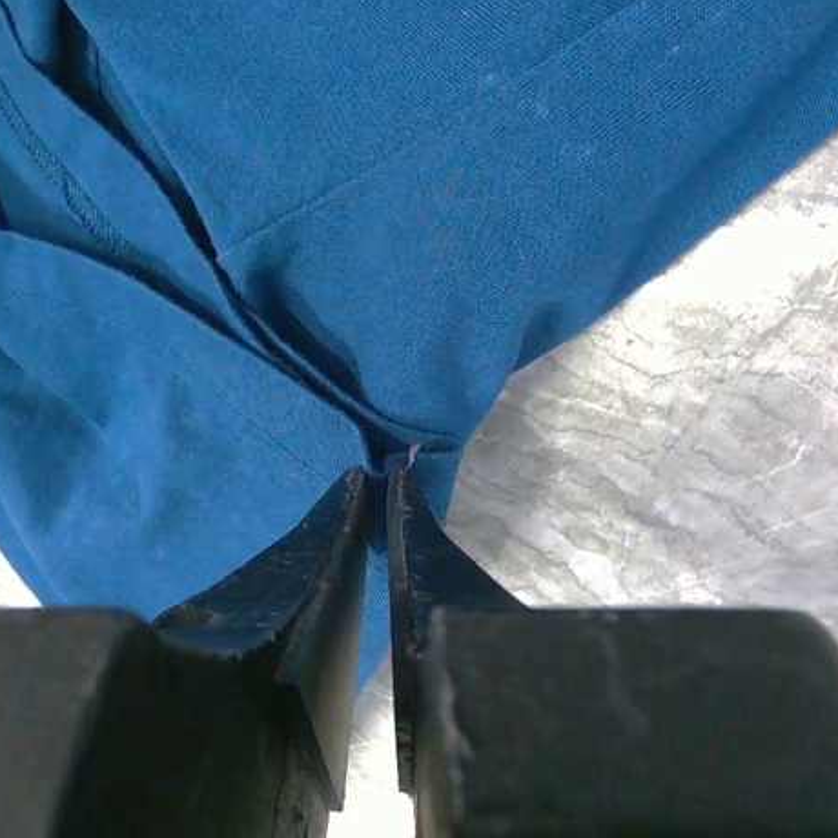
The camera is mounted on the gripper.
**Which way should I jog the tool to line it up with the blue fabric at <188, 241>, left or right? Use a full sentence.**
In the photo, the blue fabric at <188, 241> is found to the left of the gripper.

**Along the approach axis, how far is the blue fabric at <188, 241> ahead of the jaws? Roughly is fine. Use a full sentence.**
Only counting the approach direction, the blue fabric at <188, 241> is forward of the fingertip plane by 2 in.

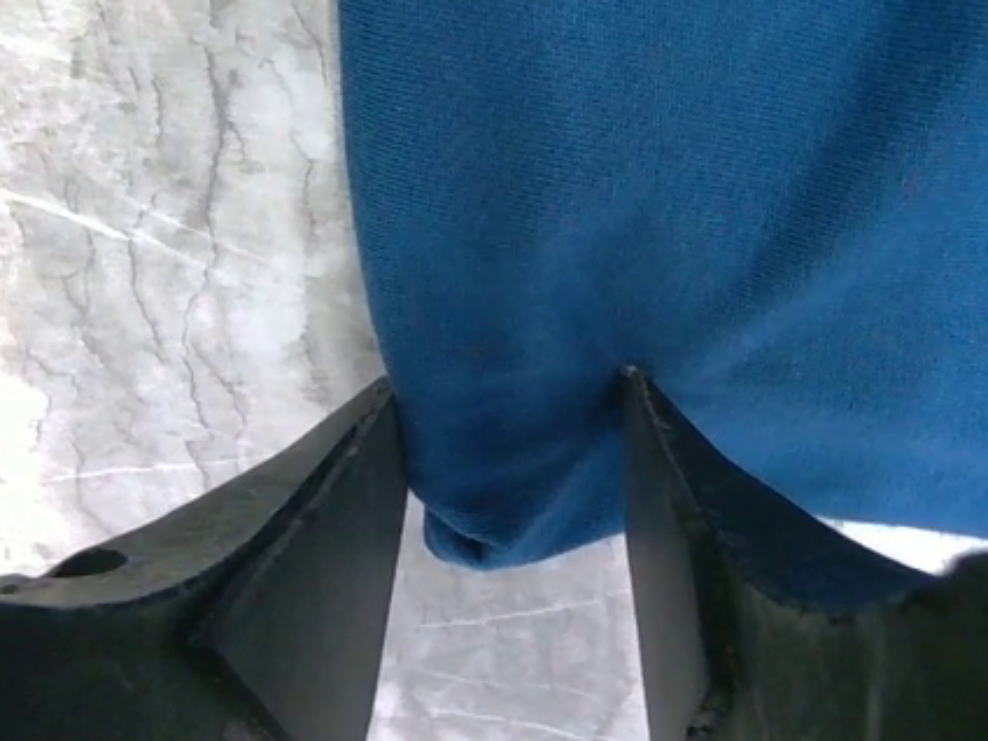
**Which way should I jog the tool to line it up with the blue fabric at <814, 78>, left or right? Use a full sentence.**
In the photo, the blue fabric at <814, 78> is found to the right of the gripper.

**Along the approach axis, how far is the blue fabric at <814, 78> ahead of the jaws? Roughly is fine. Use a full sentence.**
Only counting the approach direction, the blue fabric at <814, 78> is forward of the fingertip plane by 1 in.

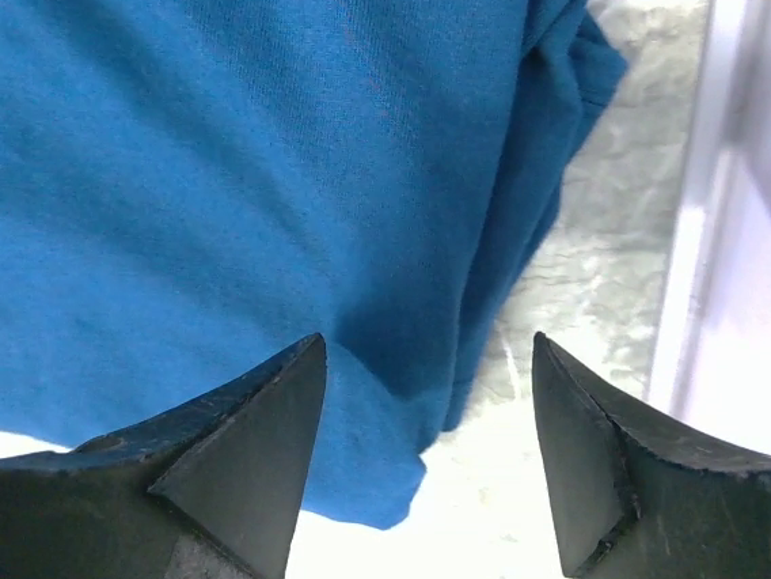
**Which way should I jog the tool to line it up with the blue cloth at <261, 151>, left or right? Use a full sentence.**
In the photo, the blue cloth at <261, 151> is found to the left of the gripper.

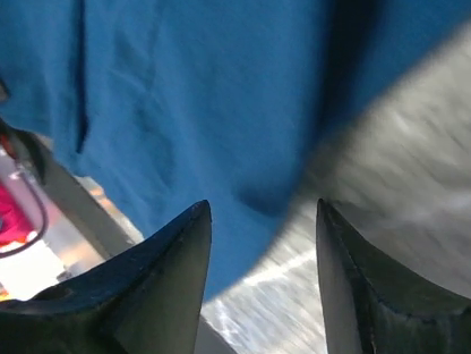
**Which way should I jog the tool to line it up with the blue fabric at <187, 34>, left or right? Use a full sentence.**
In the photo, the blue fabric at <187, 34> is found to the left of the gripper.

